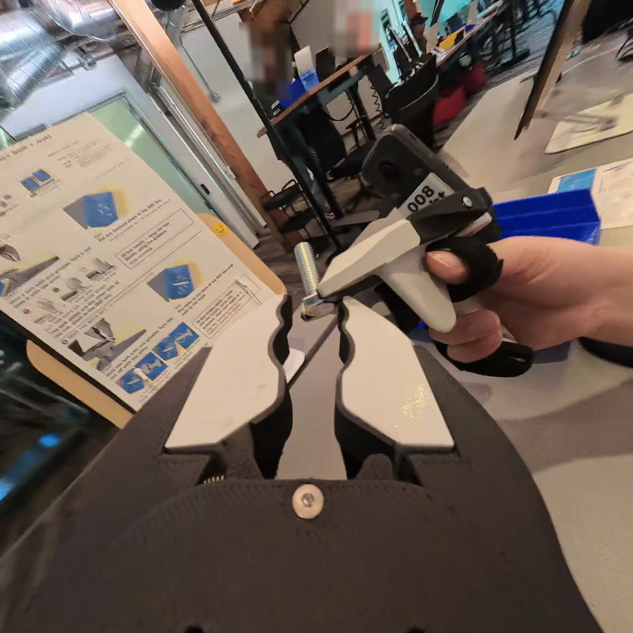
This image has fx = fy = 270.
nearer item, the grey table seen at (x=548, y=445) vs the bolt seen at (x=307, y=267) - The bolt
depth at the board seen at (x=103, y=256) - 0.394m
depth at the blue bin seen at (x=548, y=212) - 0.392m
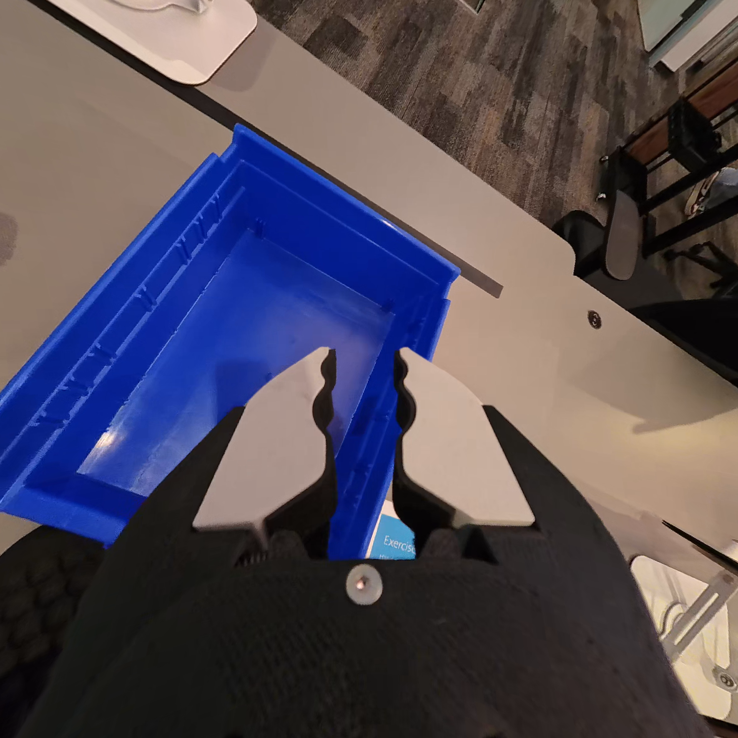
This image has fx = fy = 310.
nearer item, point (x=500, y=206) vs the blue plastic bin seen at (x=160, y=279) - The blue plastic bin seen at (x=160, y=279)
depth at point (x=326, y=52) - 1.378m
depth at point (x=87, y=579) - 0.212m
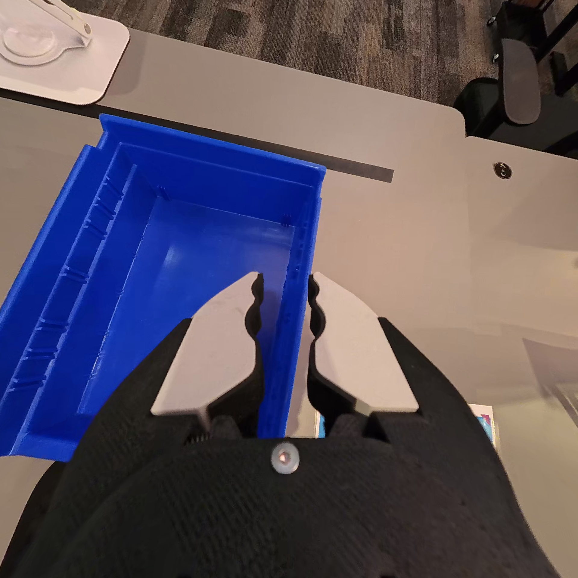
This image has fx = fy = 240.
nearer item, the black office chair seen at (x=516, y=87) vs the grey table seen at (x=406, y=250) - The grey table
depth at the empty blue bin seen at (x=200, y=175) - 0.264m
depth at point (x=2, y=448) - 0.184m
